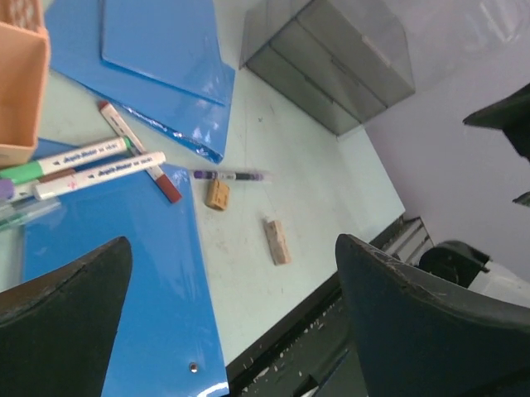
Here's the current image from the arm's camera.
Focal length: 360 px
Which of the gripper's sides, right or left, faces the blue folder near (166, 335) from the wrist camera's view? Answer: left
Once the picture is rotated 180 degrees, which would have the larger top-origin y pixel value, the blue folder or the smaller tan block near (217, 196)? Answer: the smaller tan block
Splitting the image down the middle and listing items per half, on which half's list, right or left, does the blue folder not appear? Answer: right
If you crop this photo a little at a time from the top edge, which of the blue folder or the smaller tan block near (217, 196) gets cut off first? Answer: the smaller tan block
